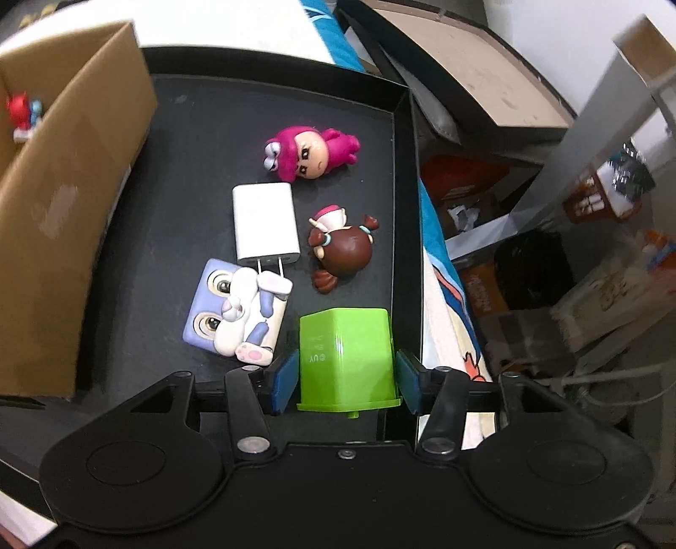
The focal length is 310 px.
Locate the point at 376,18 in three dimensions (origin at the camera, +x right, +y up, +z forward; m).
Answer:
(0.040, 0.355, 0.321)

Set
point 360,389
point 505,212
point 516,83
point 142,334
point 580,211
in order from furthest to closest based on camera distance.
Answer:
point 505,212 → point 516,83 → point 580,211 → point 142,334 → point 360,389

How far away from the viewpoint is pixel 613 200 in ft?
0.949

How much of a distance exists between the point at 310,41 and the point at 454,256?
43.2cm

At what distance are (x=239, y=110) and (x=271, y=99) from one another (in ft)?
0.096

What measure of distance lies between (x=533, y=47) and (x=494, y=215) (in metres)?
0.438

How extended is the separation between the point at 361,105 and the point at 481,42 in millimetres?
514

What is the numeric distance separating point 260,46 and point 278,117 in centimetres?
11.4

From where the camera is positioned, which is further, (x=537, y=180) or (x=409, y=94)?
(x=537, y=180)

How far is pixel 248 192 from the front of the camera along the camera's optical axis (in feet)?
0.582

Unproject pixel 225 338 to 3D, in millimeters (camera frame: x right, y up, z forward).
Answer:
(-55, -27, 133)

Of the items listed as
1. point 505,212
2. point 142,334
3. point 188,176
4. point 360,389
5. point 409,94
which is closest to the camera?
point 360,389

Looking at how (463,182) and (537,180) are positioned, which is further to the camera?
(463,182)

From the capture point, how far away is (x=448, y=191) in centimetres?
55.4

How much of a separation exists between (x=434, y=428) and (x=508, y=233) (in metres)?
0.537

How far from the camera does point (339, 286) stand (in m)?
0.200

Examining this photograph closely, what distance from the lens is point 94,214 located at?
124 mm

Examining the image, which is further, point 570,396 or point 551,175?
point 570,396

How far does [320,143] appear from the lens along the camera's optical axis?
187 mm

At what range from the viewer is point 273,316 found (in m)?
0.145

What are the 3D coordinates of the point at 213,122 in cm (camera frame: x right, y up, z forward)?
(-10.3, 12.1, 20.6)

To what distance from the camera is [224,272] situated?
0.471 ft

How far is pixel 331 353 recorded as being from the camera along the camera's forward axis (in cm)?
12.5
